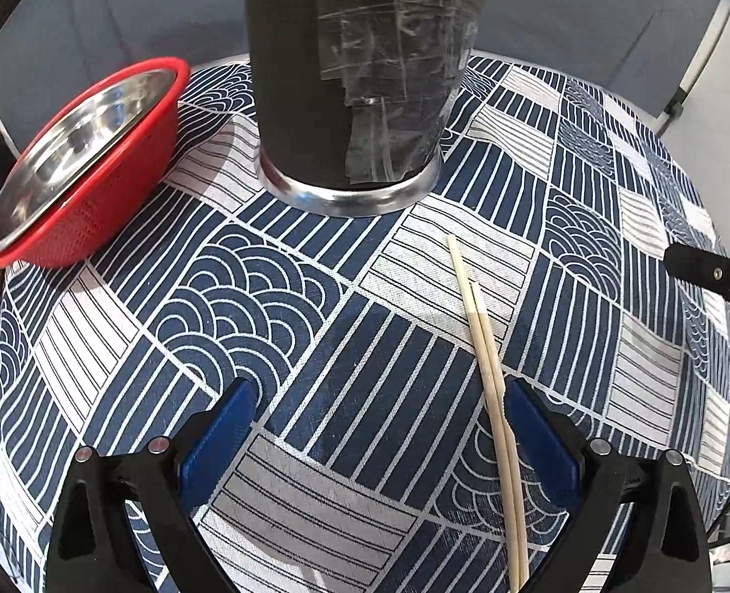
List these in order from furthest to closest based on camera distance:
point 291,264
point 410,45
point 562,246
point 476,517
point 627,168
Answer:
point 627,168, point 562,246, point 291,264, point 476,517, point 410,45

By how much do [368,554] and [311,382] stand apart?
0.08 meters

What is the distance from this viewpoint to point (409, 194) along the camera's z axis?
0.526ft

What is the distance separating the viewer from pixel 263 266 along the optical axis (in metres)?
0.14

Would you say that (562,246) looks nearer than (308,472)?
No

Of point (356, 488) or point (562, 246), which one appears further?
point (562, 246)

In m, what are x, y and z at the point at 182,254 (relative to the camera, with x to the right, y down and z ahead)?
(-0.095, -0.021, 0.139)

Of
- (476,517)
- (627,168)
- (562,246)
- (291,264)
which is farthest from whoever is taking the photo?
(627,168)

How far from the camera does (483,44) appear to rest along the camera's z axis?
0.865ft

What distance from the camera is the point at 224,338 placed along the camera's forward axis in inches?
4.88

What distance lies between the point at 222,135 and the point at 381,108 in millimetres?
135

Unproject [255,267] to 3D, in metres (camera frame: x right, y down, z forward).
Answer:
(-0.052, -0.014, 0.139)

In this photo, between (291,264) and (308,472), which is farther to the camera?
(291,264)

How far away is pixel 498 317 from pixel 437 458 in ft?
0.23

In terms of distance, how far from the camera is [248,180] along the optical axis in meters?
0.16

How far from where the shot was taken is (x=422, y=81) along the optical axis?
0.10 metres

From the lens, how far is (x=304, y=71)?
0.284 feet

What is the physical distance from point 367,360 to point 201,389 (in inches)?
2.86

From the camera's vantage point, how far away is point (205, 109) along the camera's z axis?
0.19 metres

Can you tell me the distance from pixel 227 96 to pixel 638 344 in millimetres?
359

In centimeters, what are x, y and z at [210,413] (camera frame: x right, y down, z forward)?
(-4.8, 3.6, 8.3)

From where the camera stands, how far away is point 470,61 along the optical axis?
267 millimetres
